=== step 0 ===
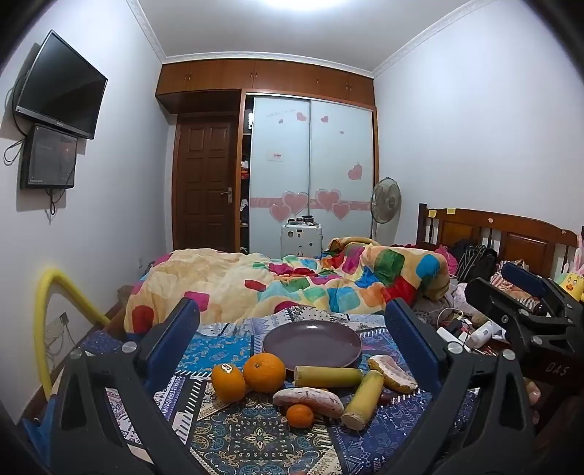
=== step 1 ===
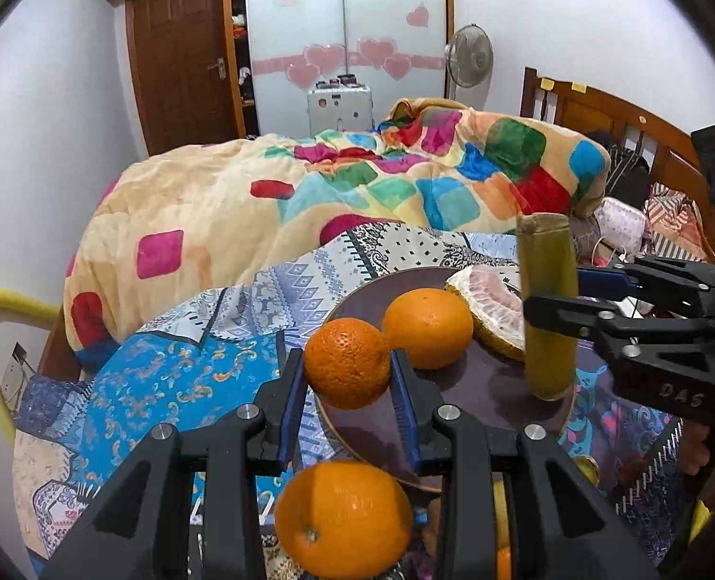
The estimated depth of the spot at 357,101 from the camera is 4 ft.
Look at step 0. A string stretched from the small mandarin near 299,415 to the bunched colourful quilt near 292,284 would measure 2 ft.
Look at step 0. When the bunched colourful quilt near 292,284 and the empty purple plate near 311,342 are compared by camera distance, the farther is the bunched colourful quilt.
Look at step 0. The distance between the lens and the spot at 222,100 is 7 ft.
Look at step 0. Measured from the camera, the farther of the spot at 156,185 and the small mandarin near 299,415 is the spot at 156,185.
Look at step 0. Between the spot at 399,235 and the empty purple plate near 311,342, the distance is 6 ft.
